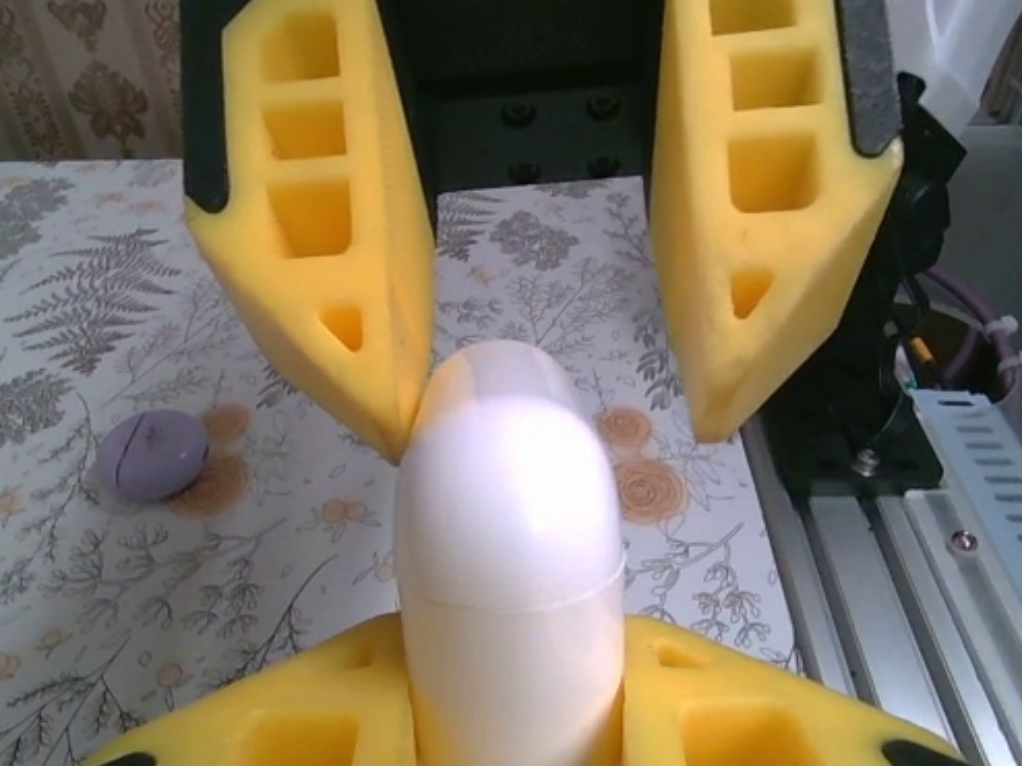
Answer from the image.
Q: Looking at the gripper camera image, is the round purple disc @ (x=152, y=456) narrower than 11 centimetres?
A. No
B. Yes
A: B. Yes
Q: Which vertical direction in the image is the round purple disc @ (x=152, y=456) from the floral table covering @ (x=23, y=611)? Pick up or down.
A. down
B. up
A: B. up
